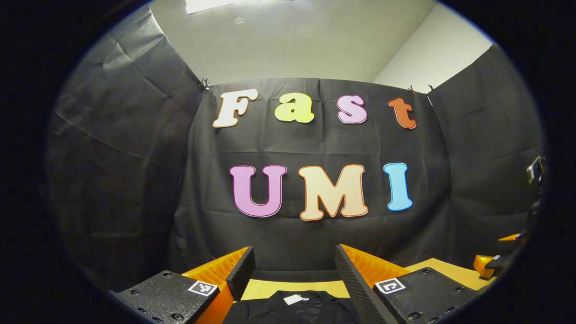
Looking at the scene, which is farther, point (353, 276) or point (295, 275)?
point (295, 275)

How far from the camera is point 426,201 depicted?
650mm

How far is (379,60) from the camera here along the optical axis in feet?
5.623

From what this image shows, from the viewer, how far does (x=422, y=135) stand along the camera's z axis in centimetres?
76.8

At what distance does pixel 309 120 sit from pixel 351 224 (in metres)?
0.650

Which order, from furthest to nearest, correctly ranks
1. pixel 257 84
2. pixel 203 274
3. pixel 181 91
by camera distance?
pixel 257 84 → pixel 181 91 → pixel 203 274

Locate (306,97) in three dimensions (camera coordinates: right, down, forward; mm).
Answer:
(110, -441, 940)

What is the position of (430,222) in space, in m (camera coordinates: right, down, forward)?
(0.793, 0.380, 0.614)

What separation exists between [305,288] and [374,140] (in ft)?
2.821

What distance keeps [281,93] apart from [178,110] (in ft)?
2.134

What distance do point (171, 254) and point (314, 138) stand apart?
1073mm

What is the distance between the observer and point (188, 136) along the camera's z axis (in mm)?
934

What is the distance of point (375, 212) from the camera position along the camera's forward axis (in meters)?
0.688

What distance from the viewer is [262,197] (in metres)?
0.791

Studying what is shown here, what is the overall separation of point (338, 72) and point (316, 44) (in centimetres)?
65.2

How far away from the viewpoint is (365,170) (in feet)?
2.465

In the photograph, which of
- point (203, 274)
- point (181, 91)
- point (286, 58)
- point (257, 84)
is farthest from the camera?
point (286, 58)

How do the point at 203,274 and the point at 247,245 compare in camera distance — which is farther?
the point at 247,245

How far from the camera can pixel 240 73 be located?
216.3 cm

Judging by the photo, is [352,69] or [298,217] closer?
[298,217]

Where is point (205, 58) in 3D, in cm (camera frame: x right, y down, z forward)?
(-120.3, -169.3, 174.9)

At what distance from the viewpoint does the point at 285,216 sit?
751 millimetres

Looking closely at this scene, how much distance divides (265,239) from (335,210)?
37.5cm
